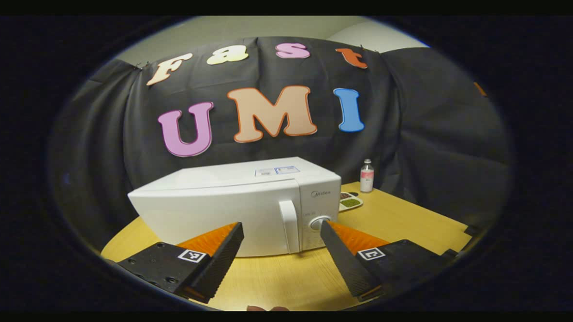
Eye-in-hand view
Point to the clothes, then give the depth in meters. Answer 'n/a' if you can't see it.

n/a

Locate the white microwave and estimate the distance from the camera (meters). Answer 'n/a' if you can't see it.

(221, 204), 0.20m

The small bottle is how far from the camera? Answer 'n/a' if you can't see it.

about 0.59m

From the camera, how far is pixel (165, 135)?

about 0.54m

